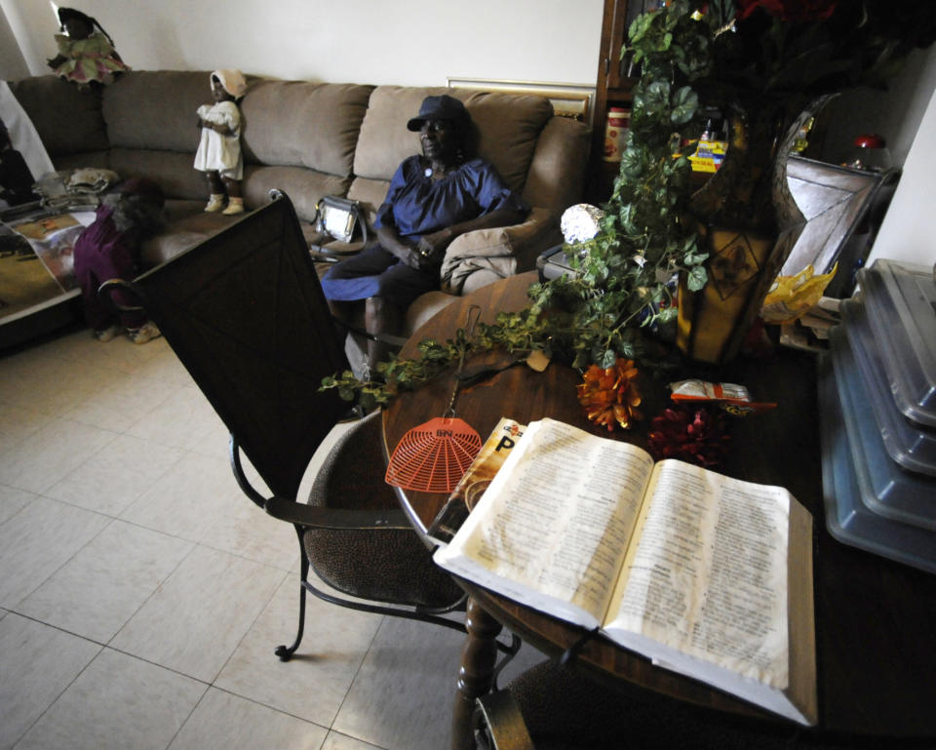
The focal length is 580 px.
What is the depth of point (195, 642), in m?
1.161
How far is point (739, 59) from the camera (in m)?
0.692
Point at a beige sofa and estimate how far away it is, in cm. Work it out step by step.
Pixel: (314, 157)
Edge pixels: (29, 114), (579, 188)
Size in the image = √((579 − 29)² + (188 − 114)²) = 555 px
Physical size ≈ 212.4 cm
Depth = focal length × physical size / size in the image = 580 × 212.4 / 555 = 222.0 cm
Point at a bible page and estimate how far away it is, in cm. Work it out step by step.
Pixel: (708, 575)
Edge pixels: (690, 464), (723, 667)
Size in the image = √((723 − 690)² + (667 − 464)²) = 206 px
Physical size ≈ 21.0 cm
Depth = focal length × physical size / size in the image = 580 × 21.0 / 206 = 59.1 cm
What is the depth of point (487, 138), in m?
1.885
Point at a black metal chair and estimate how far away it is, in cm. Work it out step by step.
Pixel: (287, 414)
Edge pixels: (205, 242), (404, 616)
Size in the image = √((404 − 205)² + (616 − 242)²) = 424 px
Physical size ≈ 68.4 cm
Depth = focal length × physical size / size in the image = 580 × 68.4 / 424 = 93.6 cm
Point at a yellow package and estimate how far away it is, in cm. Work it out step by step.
Pixel: (795, 296)
Edge pixels: (761, 317), (838, 265)
Size in the image = √((838 − 761)² + (317 − 265)²) = 93 px
Physical size ≈ 14.4 cm
Depth = focal length × physical size / size in the image = 580 × 14.4 / 93 = 89.8 cm
